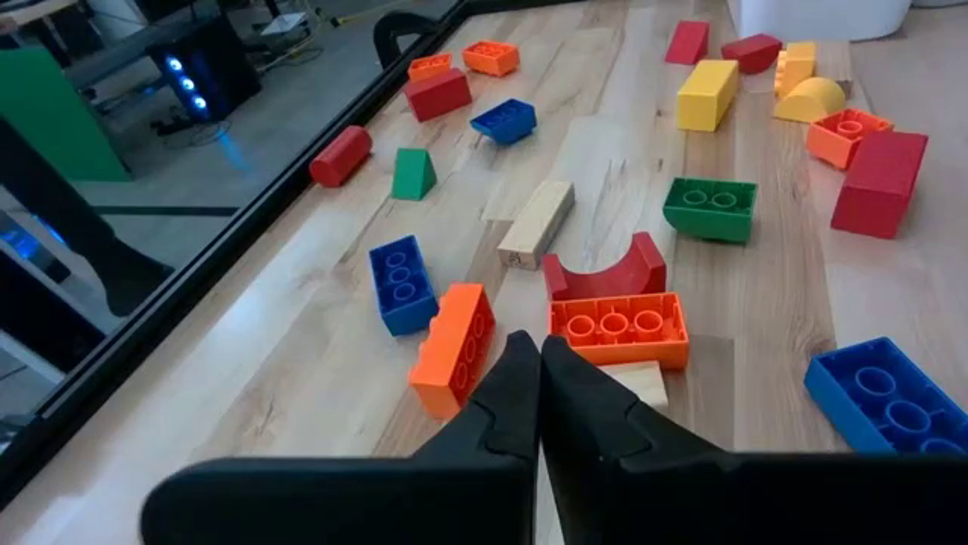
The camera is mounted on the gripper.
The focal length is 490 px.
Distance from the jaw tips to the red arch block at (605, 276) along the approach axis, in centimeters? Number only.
16.6
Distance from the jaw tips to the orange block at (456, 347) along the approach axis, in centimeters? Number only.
11.4
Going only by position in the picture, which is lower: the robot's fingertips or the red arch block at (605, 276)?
the robot's fingertips
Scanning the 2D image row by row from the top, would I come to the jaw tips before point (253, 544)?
yes
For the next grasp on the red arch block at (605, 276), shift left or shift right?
right
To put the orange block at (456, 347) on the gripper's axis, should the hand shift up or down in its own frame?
down
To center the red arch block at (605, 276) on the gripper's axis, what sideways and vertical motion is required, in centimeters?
right by 5.6; down by 3.9
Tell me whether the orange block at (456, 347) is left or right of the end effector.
left
